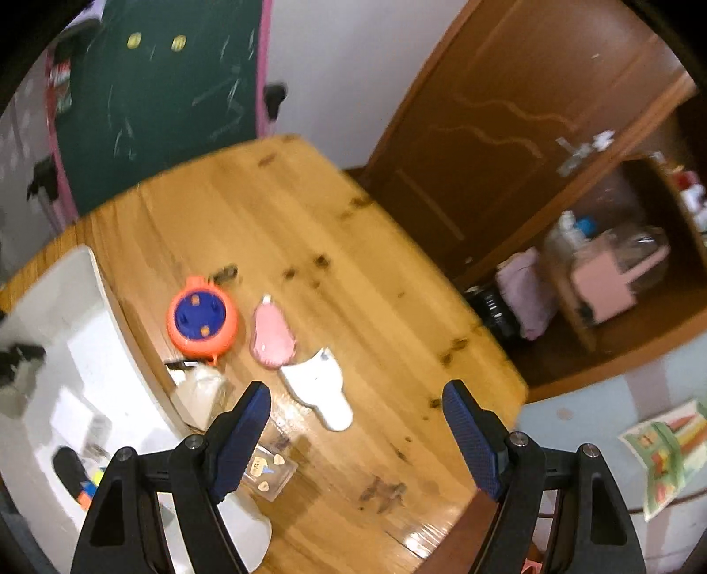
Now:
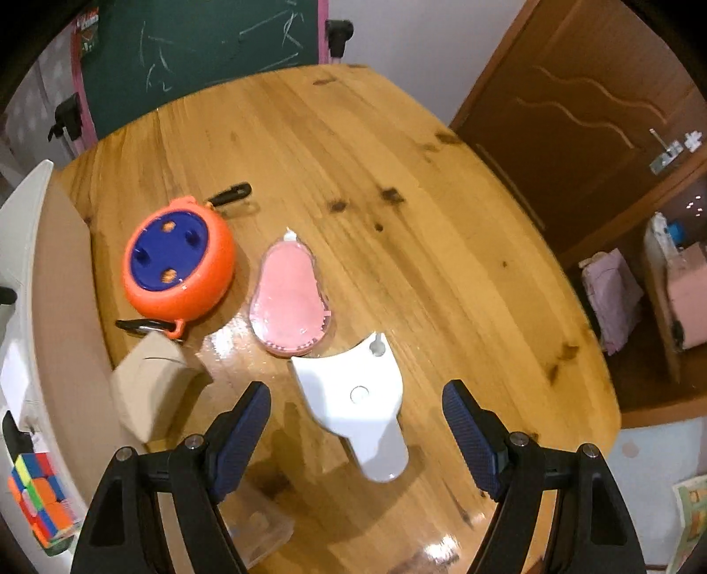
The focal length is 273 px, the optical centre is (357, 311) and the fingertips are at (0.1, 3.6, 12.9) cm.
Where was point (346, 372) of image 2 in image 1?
[310, 371]
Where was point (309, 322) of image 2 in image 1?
[287, 348]
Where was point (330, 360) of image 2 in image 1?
[300, 366]
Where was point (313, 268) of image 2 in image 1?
[283, 317]
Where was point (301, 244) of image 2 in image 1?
[274, 302]
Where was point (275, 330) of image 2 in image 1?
[269, 355]
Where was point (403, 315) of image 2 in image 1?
[336, 336]
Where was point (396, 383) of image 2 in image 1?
[338, 374]
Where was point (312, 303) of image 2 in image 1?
[286, 337]
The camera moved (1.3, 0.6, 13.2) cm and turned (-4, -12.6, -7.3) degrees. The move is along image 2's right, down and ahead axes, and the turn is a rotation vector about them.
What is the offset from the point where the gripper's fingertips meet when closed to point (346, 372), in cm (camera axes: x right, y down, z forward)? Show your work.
In image 1: (310, 371)
Lens distortion: small
Corrected for the turn = (310, 371) rotated by (4, 12.6, 7.3) degrees = (365, 348)
Disparity in y = 348 - 372 = -24 px
Pixels from centre = 348 - 311 = 37 px
Depth = (focal length * move down - pixels from centre * move ahead) / disparity = (273 * 0.6 - 37 * 13.2) / (-24) = (163.8 - 488.4) / (-24) = -324.6 / (-24) = 13.5 cm
Right of the camera = (x - centre x) * depth / focal length = (346 - 357) * 13.5 / 273 = -0.5 cm
Down from the camera = (y - centre y) * depth / focal length = (372 - 311) * 13.5 / 273 = 3.0 cm
From the fingertips = (right, down, depth) - fingertips = (-0.5, 3.0, 13.5) - (0.1, 3.6, 12.9) = (-0.6, -0.6, 0.6) cm
Is that point where the fingertips would close? maybe
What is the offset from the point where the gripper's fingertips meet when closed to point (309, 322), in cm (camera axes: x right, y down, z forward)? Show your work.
In image 1: (287, 348)
Lens distortion: too large to triangulate
Depth by eye ~ 14.9 cm
Right of the camera = (x - centre x) * depth / focal length = (309 - 357) * 14.9 / 273 = -2.6 cm
Down from the camera = (y - centre y) * depth / focal length = (322 - 311) * 14.9 / 273 = 0.6 cm
From the fingertips = (right, down, depth) - fingertips = (-2.6, 0.6, 14.9) - (0.1, 3.6, 12.9) = (-2.7, -3.0, 2.0) cm
Is that point where the fingertips would close? no
